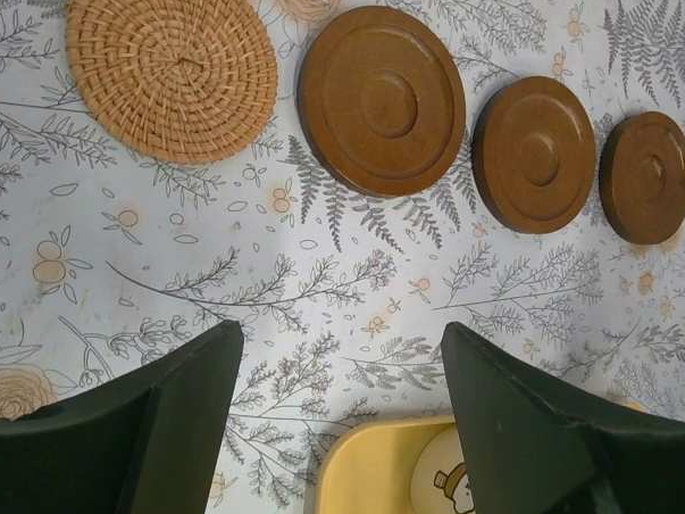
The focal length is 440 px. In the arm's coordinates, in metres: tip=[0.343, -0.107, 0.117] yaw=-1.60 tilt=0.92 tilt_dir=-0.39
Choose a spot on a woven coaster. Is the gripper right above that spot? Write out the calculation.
Woven coaster: pixel (175, 73)
Going straight down, the gripper lands at: (261, 302)
Error right in the picture ≈ -0.045 m
Error up in the picture ≈ 0.114 m
Picture right, in the arm's axes = (cos(yaw), sin(yaw)) = (cos(-1.60), sin(-1.60)) = (-0.029, -1.000)
Picture up, in the arm's axes = (-sin(yaw), cos(yaw)) = (1.000, -0.029)
Move = error right × picture right + error up × picture up = -0.045 × (-0.029, -1.000) + 0.114 × (1.000, -0.029) = (0.115, 0.042) m
Goal = tip + move = (0.343, -0.107) + (0.115, 0.042) = (0.458, -0.065) m
Distance to move = √(0.115² + 0.042²) = 0.122 m
Lined up (within 0.02 m)? 0.122 ≥ 0.02, so no
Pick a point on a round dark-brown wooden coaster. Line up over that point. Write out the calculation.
Round dark-brown wooden coaster: pixel (379, 84)
Going straight down, the gripper lands at: (261, 302)
Error right in the picture ≈ 0.067 m
Error up in the picture ≈ 0.127 m
Picture right, in the arm's axes = (cos(yaw), sin(yaw)) = (cos(-1.60), sin(-1.60)) = (-0.029, -1.000)
Picture up, in the arm's axes = (-sin(yaw), cos(yaw)) = (1.000, -0.029)
Move = error right × picture right + error up × picture up = 0.067 × (-0.029, -1.000) + 0.127 × (1.000, -0.029) = (0.125, -0.071) m
Goal = tip + move = (0.343, -0.107) + (0.125, -0.071) = (0.468, -0.178) m
Distance to move = √(0.125² + (-0.071)²) = 0.144 m
Lined up before moving (within 0.02 m)? 0.144 ≥ 0.02, so no
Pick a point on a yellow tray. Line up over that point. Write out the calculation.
Yellow tray: pixel (365, 477)
Going straight down, the gripper lands at: (261, 302)
Error right in the picture ≈ 0.065 m
Error up in the picture ≈ -0.113 m
Picture right, in the arm's axes = (cos(yaw), sin(yaw)) = (cos(-1.60), sin(-1.60)) = (-0.029, -1.000)
Picture up, in the arm's axes = (-sin(yaw), cos(yaw)) = (1.000, -0.029)
Move = error right × picture right + error up × picture up = 0.065 × (-0.029, -1.000) + (-0.113) × (1.000, -0.029) = (-0.115, -0.062) m
Goal = tip + move = (0.343, -0.107) + (-0.115, -0.062) = (0.228, -0.169) m
Distance to move = √((-0.115)² + (-0.062)²) = 0.131 m
Lined up before moving (within 0.02 m)? 0.131 ≥ 0.02, so no
